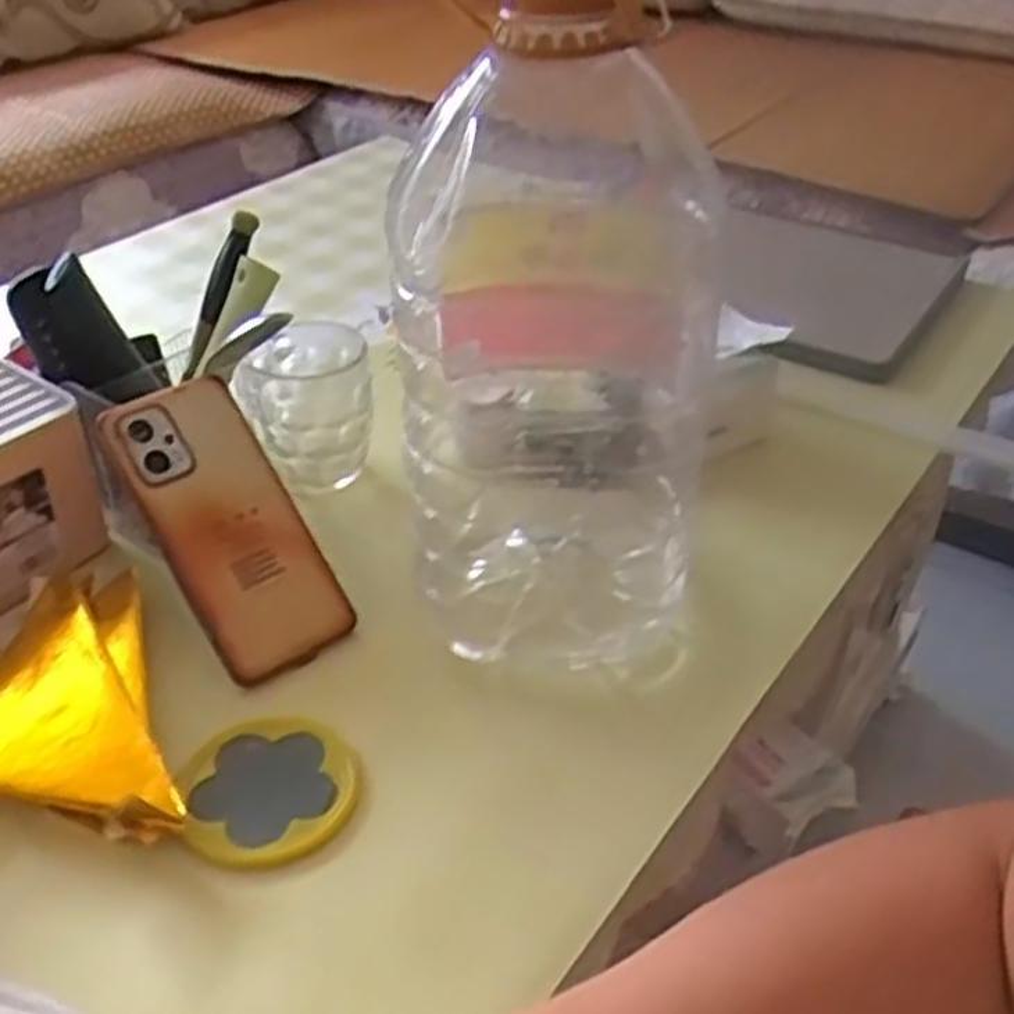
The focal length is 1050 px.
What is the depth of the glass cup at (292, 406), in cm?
67.8
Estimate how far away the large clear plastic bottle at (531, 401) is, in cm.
52.1
